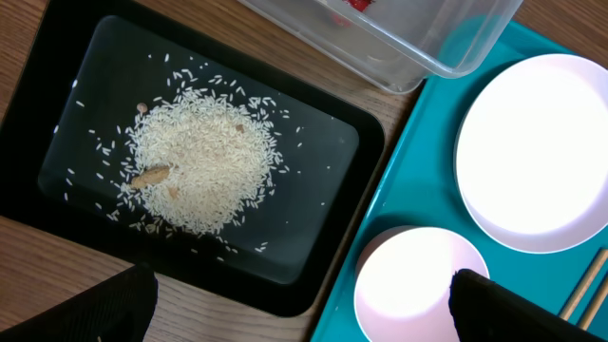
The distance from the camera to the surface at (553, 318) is 64 mm.
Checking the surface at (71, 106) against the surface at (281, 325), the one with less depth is the surface at (71, 106).
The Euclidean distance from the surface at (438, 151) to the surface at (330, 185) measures 110 mm.
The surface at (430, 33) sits 284 mm from the camera.
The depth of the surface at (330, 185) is 291 mm.
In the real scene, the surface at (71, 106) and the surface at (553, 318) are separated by 330 mm, point to point.
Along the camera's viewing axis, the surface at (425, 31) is 284 mm out.
